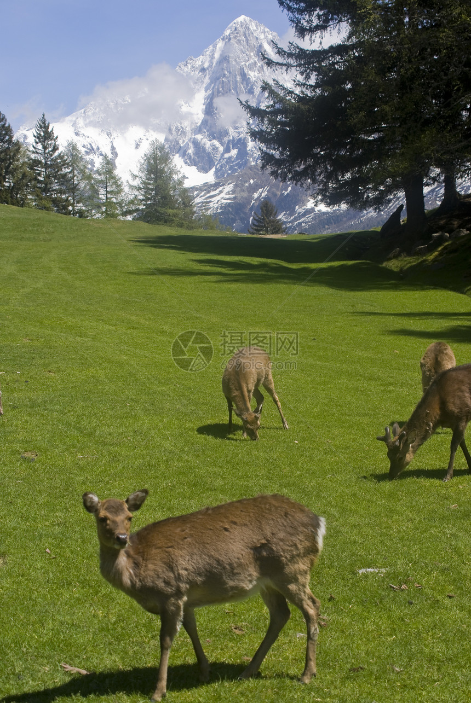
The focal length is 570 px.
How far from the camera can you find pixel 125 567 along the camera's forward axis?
5.32 metres

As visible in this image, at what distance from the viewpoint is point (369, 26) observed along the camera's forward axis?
3797 centimetres

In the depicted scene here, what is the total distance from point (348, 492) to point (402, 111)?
3450cm

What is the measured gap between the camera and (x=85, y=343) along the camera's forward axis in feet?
73.9

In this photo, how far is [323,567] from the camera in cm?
793

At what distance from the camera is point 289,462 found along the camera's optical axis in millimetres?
12242

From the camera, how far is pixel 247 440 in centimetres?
1357

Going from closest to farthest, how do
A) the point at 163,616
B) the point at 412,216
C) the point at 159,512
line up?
the point at 163,616, the point at 159,512, the point at 412,216

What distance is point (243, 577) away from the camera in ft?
17.7

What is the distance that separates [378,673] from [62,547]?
4.57 m

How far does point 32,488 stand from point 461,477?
8.40m

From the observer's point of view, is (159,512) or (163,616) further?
(159,512)

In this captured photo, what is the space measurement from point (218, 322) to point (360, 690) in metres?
23.0

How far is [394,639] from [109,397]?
11.2 m

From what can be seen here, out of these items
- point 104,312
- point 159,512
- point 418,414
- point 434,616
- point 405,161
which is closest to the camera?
point 434,616

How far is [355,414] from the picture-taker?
1596 centimetres

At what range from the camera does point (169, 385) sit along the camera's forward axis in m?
18.0

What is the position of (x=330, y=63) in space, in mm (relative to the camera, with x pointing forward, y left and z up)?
(50562, -8416, 25514)

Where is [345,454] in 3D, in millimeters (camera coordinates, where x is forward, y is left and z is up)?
(12875, -2476, -2334)

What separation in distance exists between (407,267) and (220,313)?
2104 centimetres

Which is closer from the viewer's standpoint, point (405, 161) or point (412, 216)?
point (405, 161)

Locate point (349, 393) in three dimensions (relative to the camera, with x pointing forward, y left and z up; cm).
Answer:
(1812, -361, -134)
